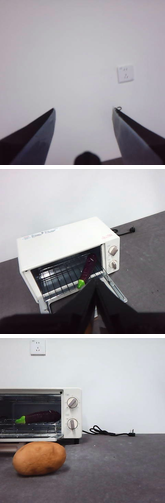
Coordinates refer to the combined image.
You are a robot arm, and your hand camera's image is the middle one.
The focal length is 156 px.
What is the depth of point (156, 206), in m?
1.092
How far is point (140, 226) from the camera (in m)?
1.010
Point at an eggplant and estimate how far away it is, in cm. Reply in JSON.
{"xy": [87, 270], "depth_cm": 59.6}
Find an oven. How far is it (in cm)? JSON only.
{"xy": [69, 255], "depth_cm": 52.1}
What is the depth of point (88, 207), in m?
0.880
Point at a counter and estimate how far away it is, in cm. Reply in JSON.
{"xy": [162, 258], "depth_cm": 76.5}
